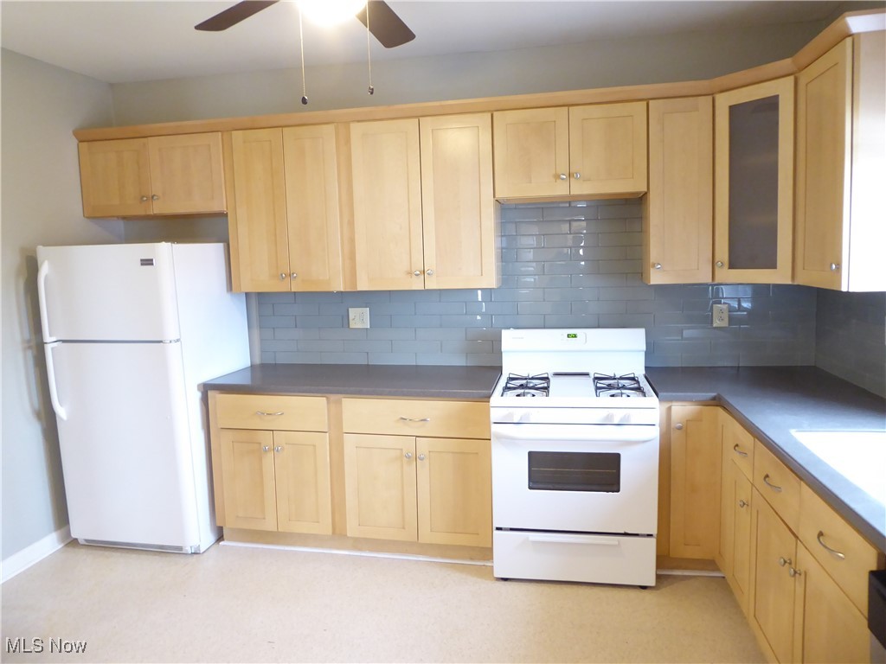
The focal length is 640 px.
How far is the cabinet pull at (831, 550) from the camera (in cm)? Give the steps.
Endpoints: (817, 533), (842, 560)
Physical span ≈ 9.8 cm
Apparent span = √((842 - 817)² + (560 - 533)²) = 37 px
Distance from the camera = focal length · physical span / apparent span = 640 · 9.8 / 37 = 169.5 cm
